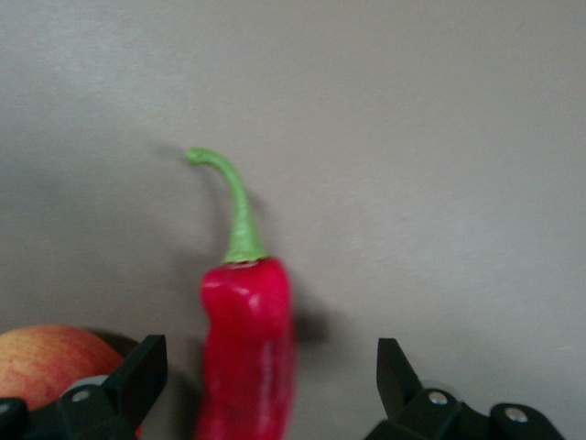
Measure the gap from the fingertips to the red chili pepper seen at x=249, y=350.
I'd put it at 4.1 cm.
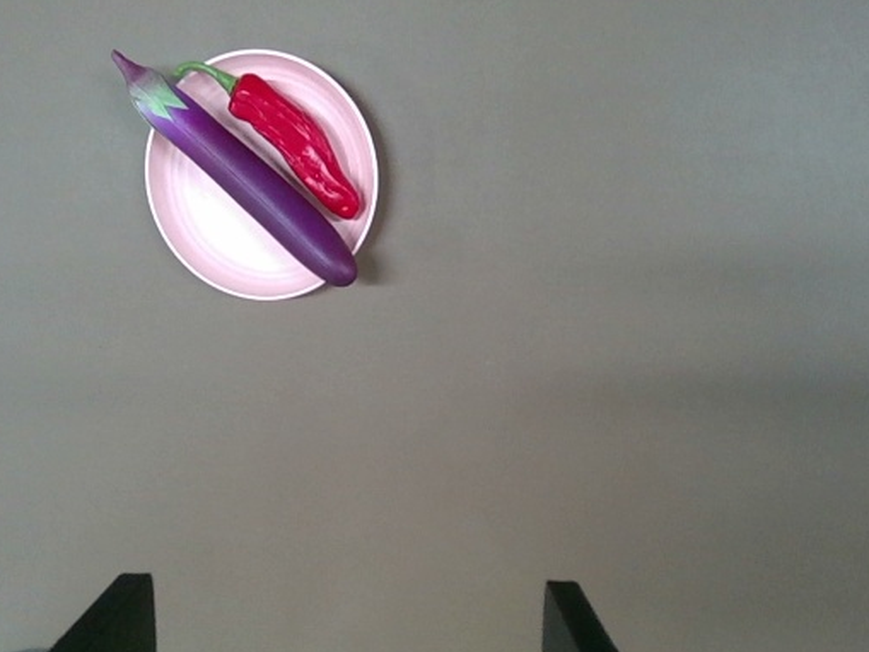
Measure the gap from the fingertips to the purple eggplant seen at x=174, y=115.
I'd put it at 44.8 cm.
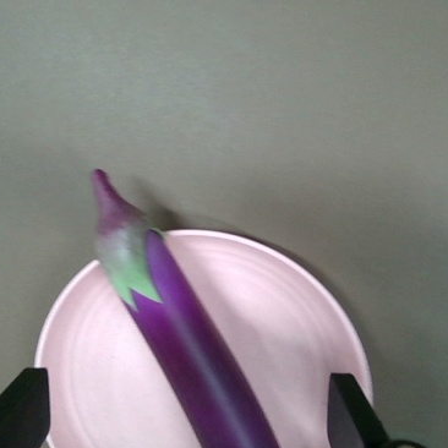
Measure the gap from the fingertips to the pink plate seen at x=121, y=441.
I'd put it at 17.3 cm.
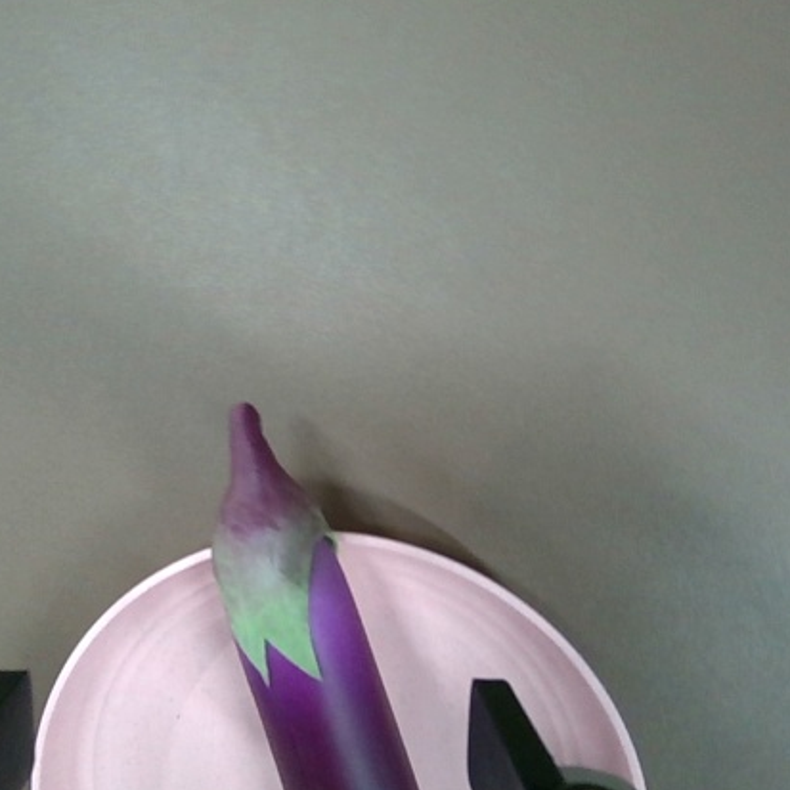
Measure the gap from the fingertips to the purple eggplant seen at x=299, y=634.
I'd put it at 3.0 cm.
